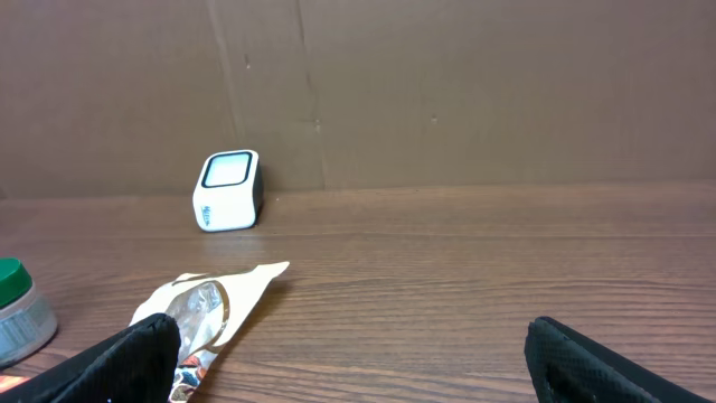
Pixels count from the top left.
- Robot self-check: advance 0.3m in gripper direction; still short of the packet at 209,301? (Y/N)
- N
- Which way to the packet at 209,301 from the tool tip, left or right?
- left
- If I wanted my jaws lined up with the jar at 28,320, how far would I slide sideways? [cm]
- left by 31.0cm
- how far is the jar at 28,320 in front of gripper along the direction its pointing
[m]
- 0.188m
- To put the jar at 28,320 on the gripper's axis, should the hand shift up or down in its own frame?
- down
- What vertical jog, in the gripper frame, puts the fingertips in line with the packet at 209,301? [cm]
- down by 15.4cm
